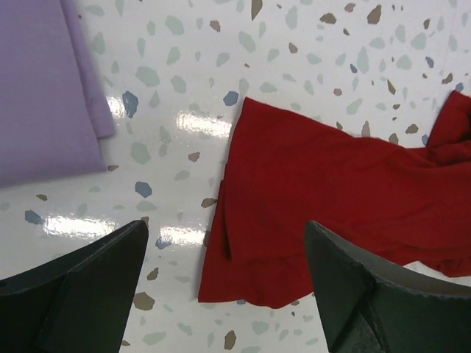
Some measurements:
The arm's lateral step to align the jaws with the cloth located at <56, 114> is 0.124 m left.
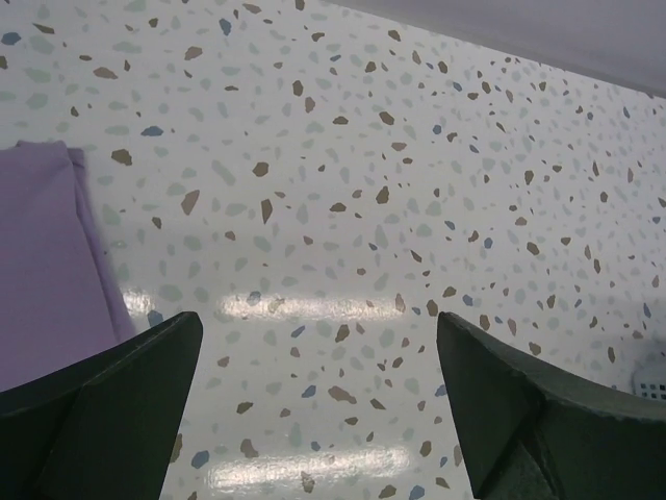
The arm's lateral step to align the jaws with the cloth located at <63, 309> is 0.208 m left.
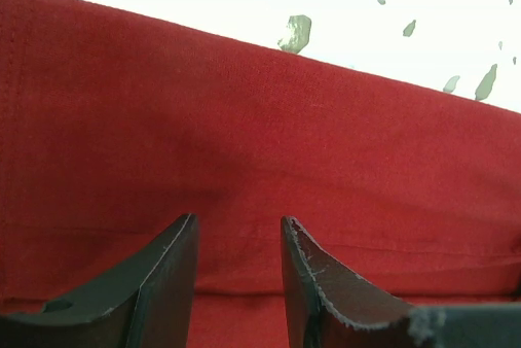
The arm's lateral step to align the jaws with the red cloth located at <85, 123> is 0.050 m left.
